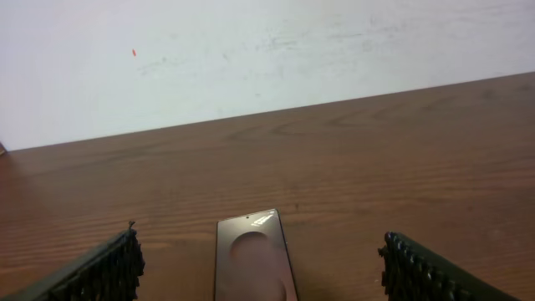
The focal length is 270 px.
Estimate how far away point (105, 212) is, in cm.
38.0
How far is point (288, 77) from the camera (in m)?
0.594
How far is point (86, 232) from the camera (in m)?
0.351
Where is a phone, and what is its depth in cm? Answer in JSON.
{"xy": [253, 267], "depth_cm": 28.0}
